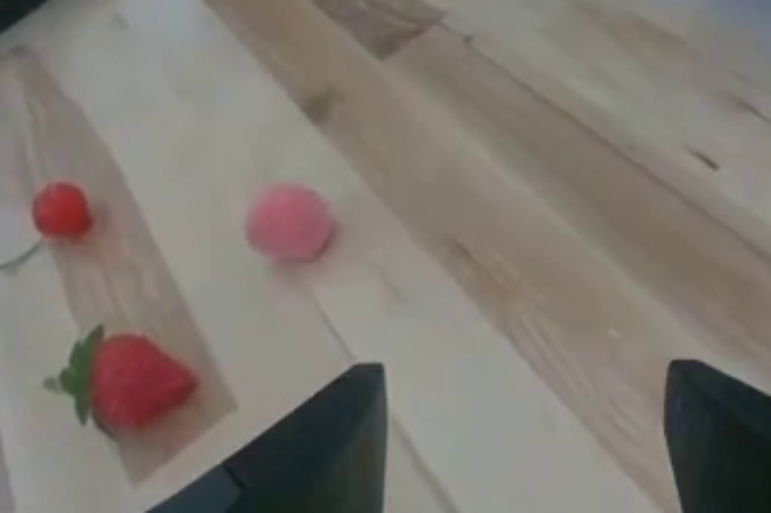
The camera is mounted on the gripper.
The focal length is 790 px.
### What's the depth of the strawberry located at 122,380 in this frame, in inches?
~10.9in

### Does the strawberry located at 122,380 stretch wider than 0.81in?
Yep

